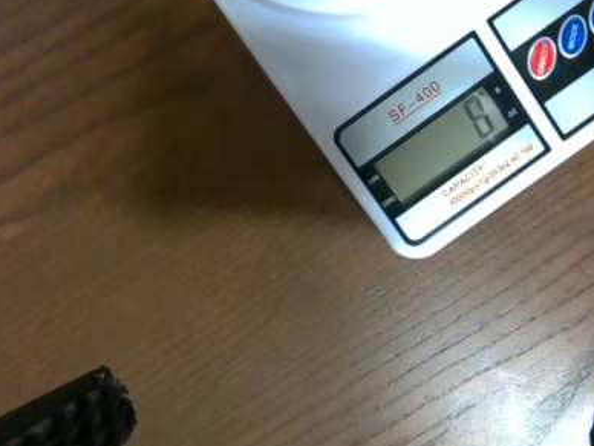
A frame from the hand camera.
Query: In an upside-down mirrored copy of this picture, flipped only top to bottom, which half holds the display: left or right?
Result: Right.
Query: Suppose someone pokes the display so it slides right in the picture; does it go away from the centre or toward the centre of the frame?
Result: Away from the centre.
